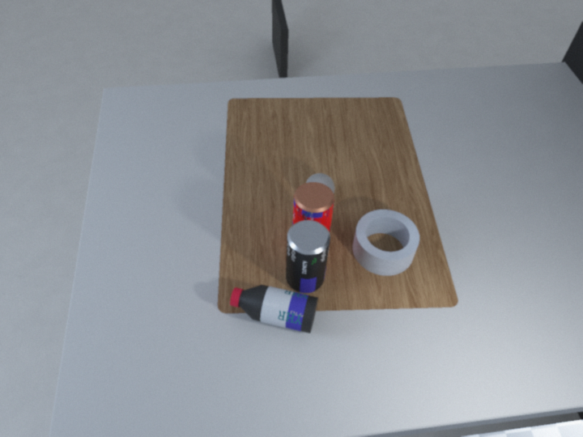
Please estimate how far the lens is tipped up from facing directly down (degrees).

39

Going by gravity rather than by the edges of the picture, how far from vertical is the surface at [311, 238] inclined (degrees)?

90

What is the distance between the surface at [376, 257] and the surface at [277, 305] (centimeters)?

19.0

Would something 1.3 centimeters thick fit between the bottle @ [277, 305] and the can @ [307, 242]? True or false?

True.

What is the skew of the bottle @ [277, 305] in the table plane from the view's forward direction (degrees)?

78

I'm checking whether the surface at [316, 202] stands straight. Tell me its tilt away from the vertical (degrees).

90

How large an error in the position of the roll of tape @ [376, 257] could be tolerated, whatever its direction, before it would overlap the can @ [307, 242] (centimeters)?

6.6

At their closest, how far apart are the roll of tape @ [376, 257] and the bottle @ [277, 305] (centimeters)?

11.7

